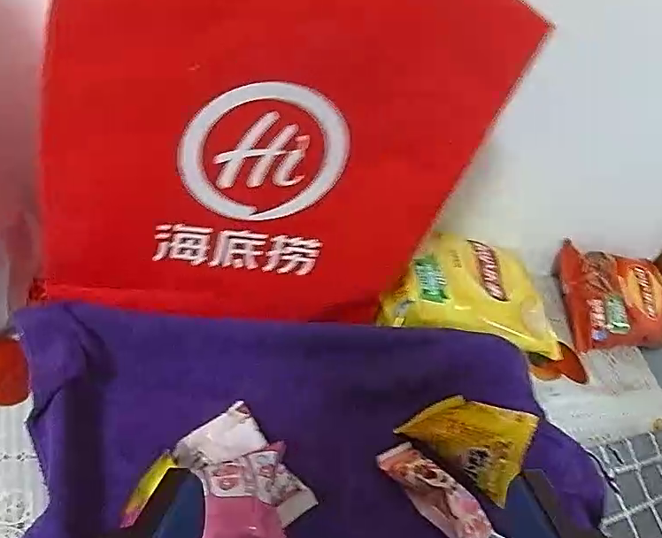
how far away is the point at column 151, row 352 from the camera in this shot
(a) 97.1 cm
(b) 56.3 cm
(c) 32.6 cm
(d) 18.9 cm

c

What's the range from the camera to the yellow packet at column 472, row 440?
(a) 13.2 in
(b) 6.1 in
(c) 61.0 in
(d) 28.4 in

a

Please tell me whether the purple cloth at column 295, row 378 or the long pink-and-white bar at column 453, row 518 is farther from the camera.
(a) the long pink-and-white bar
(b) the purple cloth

b

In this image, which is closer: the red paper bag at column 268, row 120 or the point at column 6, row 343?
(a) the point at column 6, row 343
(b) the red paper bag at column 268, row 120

b

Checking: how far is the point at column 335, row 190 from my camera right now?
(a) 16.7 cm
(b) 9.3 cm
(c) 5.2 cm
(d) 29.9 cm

d

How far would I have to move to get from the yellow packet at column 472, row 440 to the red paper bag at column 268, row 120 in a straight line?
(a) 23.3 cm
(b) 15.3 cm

a

